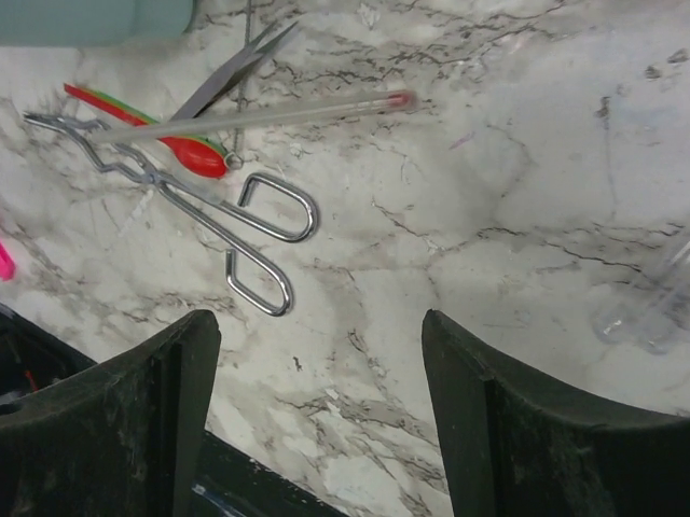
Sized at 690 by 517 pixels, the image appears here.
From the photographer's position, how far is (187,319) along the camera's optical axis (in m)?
0.133

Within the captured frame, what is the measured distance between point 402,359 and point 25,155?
34.2cm

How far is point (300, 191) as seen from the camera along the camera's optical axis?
23.5 cm

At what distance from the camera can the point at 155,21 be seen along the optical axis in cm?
21.8

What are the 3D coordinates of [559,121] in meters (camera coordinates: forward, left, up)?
(0.168, -0.076, 0.049)

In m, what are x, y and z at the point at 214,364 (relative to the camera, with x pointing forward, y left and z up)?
(0.141, 0.040, -0.032)

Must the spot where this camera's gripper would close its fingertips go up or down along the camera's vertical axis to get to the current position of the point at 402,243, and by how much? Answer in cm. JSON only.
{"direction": "up", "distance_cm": 2.6}

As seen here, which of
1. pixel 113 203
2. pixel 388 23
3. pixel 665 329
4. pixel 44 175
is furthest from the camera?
pixel 44 175

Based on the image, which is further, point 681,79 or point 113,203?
point 113,203

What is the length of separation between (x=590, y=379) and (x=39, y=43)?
0.255 metres

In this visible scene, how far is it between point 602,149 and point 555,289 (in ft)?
0.180

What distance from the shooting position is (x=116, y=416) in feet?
0.261

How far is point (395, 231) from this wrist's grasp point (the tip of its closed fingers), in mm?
79

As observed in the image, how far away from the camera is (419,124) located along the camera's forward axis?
0.638ft

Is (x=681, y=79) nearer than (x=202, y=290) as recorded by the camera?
Yes

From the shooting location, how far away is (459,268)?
20.3 centimetres

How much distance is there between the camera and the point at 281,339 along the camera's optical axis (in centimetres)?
27.2

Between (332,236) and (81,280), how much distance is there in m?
0.254

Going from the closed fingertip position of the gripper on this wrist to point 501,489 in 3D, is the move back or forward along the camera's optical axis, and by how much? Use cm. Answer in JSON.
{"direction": "back", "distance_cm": 7.2}

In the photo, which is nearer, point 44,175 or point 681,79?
point 681,79

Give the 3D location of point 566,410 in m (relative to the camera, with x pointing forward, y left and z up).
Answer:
(0.069, -0.033, -0.023)

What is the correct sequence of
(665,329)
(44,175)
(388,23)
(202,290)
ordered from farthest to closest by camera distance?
(44,175) > (202,290) > (388,23) > (665,329)

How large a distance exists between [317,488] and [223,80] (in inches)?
9.67

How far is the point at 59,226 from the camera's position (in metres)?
0.368

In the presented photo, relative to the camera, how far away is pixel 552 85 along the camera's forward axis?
0.544 ft

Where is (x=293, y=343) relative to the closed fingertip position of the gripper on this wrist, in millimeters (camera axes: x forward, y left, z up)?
(119, 21, -29)

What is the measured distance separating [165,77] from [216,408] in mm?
219
